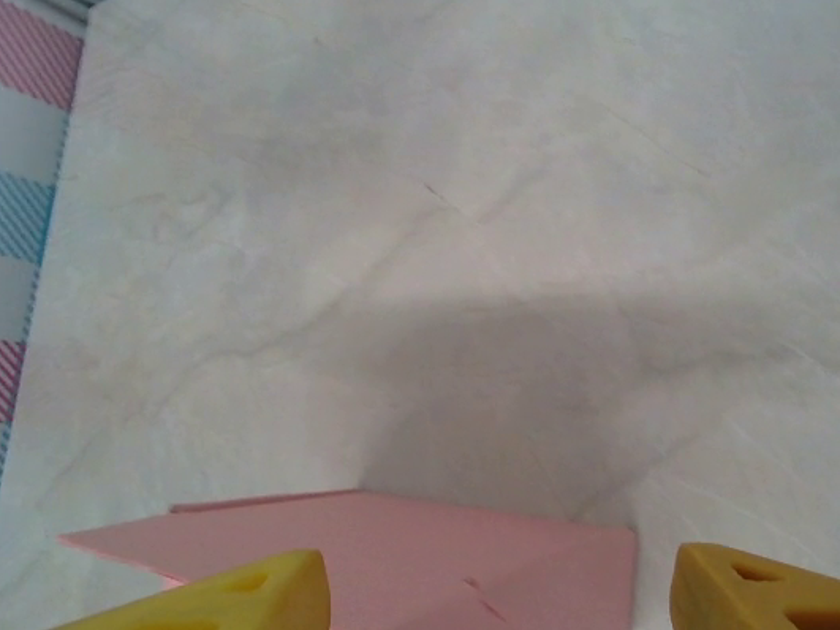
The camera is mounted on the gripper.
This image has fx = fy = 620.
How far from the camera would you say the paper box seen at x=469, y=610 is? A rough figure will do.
15 cm.
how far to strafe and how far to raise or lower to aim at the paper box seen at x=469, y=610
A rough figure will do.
1 cm to the left, then 5 cm down.
